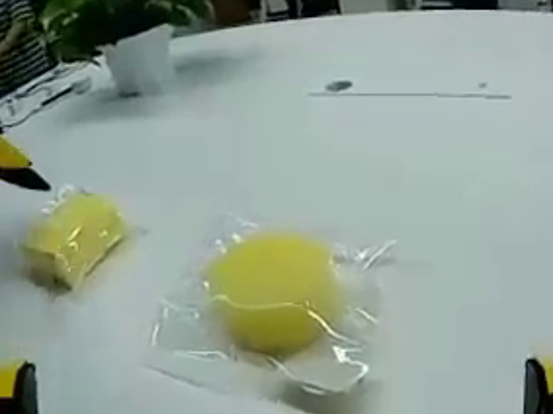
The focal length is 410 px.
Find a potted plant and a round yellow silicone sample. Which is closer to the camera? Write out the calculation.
Potted plant: pixel (118, 12), depth ~ 70.5 cm
Round yellow silicone sample: pixel (274, 289), depth ~ 23.7 cm
Comparison: 23.7 < 70.5
Closer: round yellow silicone sample
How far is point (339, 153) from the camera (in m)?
0.43
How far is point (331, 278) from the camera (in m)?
0.24
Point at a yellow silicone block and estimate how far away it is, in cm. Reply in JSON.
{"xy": [71, 241], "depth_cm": 32.8}
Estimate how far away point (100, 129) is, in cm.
69.6
